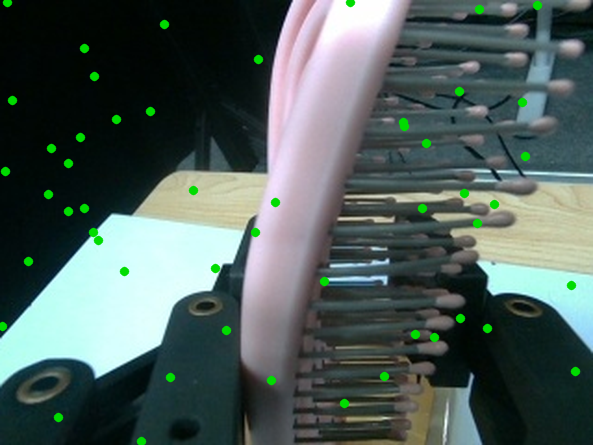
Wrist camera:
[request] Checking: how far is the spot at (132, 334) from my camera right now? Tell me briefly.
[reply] 321 mm, roughly.
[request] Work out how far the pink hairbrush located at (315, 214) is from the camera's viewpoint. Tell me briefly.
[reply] About 56 mm from the camera.
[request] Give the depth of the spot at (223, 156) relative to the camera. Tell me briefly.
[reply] 1500 mm, roughly.
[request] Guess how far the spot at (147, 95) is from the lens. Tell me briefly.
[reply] Depth: 1260 mm.
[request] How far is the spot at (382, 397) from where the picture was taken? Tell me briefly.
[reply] Estimated at 79 mm.
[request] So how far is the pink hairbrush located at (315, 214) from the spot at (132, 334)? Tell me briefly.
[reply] Straight line: 310 mm.
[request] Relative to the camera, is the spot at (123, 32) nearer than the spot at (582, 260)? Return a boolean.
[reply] false
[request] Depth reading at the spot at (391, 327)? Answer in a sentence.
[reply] The spot at (391, 327) sits about 74 mm away.
